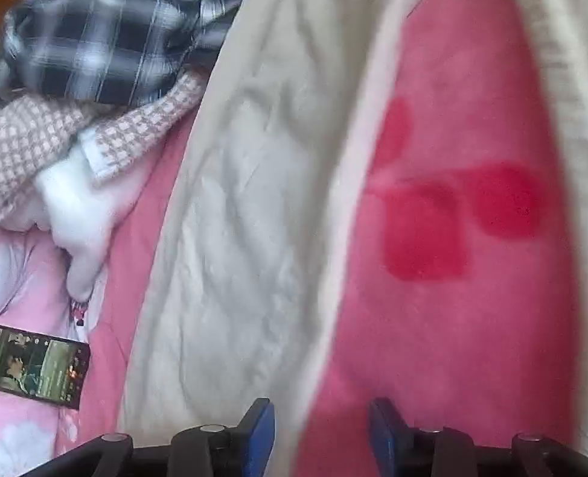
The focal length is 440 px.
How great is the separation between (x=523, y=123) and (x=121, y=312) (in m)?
0.366

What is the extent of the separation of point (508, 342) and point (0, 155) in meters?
0.447

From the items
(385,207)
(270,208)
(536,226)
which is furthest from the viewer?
(270,208)

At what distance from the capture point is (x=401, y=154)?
20.6cm

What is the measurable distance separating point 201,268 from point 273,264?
0.071m

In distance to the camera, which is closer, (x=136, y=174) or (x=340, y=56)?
(x=340, y=56)

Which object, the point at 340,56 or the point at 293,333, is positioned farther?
the point at 340,56

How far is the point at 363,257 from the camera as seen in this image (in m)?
0.203

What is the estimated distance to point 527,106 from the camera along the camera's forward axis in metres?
0.158

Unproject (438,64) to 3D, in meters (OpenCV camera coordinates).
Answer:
(0.071, -0.090, 0.207)

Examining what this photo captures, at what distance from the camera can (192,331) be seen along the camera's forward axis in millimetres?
284

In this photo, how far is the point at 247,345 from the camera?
0.241 m

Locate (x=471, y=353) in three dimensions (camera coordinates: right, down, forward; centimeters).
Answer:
(6.2, 3.9, 14.5)

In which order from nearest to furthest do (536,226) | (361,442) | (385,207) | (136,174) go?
(536,226) → (361,442) → (385,207) → (136,174)

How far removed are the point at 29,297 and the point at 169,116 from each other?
29.6 centimetres

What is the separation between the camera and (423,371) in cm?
15.8

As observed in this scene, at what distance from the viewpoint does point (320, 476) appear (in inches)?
7.00

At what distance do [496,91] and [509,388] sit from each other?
0.123 metres

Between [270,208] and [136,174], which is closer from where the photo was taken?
[270,208]

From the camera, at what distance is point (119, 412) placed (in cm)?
33.9

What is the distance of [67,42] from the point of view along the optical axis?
34.9 centimetres

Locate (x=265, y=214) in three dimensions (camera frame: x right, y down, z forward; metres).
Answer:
(-0.017, -0.014, 0.268)

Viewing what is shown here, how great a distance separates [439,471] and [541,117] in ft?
0.459
